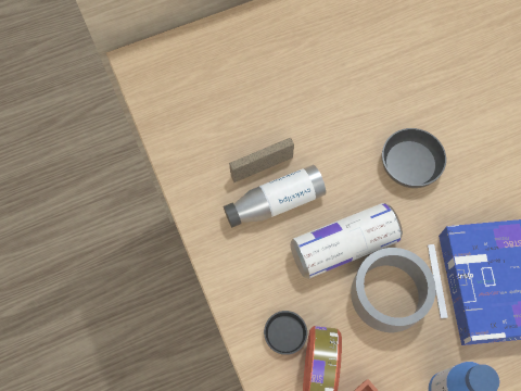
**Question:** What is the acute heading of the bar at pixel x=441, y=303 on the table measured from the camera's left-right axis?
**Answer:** around 86°

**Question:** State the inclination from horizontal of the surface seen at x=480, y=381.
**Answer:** around 0°

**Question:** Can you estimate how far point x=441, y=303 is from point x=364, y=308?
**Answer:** around 11 cm

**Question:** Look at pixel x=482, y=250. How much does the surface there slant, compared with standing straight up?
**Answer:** around 90°

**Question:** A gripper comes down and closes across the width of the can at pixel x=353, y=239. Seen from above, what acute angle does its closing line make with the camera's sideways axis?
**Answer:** around 69°

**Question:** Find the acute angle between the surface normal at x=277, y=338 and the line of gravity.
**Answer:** around 0°

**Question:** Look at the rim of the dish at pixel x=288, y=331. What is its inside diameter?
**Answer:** around 5 cm

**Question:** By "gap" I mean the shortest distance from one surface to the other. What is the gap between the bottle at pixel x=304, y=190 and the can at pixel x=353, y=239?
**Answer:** around 4 cm

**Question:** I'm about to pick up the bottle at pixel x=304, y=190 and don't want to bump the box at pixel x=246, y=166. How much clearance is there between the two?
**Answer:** around 3 cm

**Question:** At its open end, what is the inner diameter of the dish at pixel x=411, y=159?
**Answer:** around 8 cm

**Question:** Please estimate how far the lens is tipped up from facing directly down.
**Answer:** around 22°

